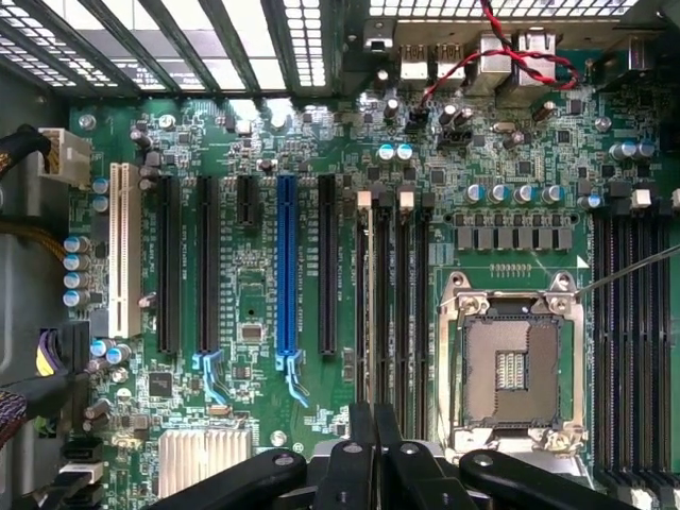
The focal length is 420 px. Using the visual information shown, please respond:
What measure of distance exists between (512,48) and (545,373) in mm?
161

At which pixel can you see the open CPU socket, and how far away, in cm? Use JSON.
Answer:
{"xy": [511, 367], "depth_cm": 21.7}

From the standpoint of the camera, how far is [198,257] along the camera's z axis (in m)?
0.216

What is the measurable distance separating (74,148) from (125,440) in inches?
5.93

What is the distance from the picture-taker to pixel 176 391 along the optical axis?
0.712 feet

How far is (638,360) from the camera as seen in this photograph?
0.216 metres

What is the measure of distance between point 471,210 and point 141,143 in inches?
6.85

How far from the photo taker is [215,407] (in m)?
0.215

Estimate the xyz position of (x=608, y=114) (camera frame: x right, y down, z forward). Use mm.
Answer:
(143, -77, 219)

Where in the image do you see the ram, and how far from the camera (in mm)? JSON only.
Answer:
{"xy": [369, 308], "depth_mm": 212}

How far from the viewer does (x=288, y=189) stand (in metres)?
0.211

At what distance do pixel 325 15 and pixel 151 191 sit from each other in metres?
0.125

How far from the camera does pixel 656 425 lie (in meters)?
0.215

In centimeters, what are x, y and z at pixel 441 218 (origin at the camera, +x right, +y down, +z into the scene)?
(5.3, -2.2, 21.9)

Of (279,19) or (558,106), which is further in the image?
(558,106)

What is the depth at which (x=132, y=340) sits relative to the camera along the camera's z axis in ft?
0.712

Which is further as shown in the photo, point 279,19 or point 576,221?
point 576,221

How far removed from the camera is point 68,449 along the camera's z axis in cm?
21.0

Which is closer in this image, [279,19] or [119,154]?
[279,19]
